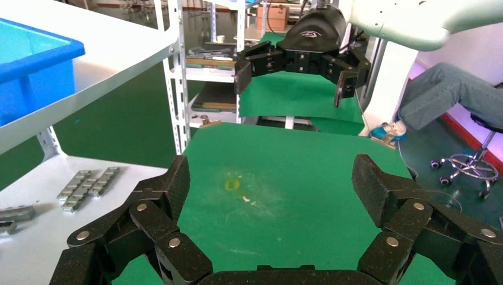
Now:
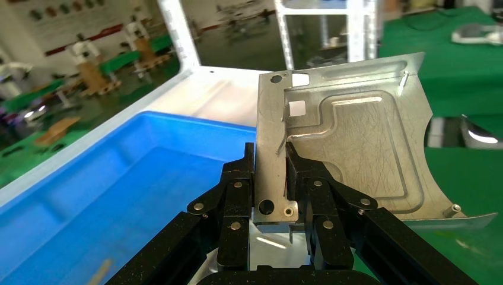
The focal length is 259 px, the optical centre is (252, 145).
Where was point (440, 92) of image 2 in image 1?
[286, 92]
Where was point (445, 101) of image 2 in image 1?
[290, 101]
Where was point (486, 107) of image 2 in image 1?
[318, 109]
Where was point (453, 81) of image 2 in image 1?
[296, 83]
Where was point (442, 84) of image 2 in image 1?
[288, 85]
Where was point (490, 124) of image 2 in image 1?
[321, 124]
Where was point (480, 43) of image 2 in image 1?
hidden
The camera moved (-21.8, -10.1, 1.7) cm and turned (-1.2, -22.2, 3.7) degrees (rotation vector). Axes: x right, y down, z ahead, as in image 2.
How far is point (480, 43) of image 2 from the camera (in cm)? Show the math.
Match in image 1: hidden, so can't triangulate
Depth ≈ 141.9 cm
